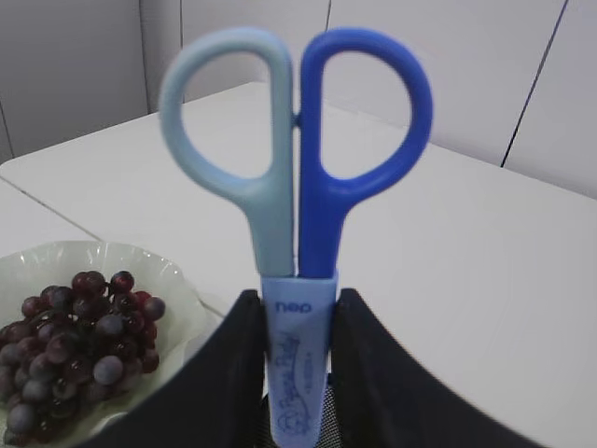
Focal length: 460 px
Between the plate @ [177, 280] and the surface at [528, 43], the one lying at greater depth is the surface at [528, 43].
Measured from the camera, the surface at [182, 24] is 114 centimetres away.
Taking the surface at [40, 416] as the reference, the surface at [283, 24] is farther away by 66 centimetres.
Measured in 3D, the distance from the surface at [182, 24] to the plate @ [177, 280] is 90 centimetres.
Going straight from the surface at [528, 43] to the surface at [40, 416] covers 80 centimetres.
